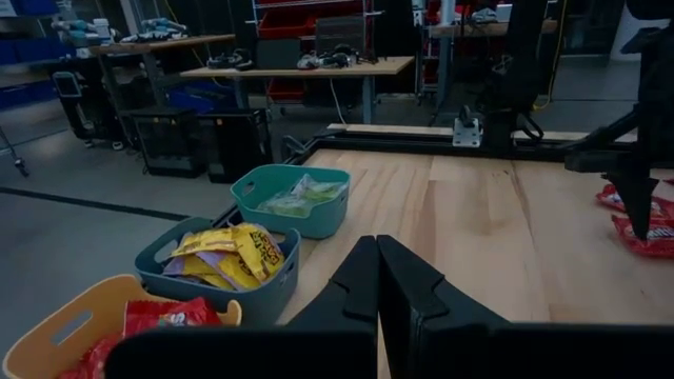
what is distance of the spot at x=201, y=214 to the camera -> 7.2 ft.
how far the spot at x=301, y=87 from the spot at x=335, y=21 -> 2.3 ft.
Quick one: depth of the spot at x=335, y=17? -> 9.4 ft.
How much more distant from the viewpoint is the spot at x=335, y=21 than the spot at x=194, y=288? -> 8.1 ft.
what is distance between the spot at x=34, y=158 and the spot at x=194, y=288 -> 13.8 ft.
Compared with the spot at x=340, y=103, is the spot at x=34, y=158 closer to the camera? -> No.
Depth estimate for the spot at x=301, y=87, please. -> 10.7 ft.
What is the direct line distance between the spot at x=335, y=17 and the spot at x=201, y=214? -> 6.4 ft.
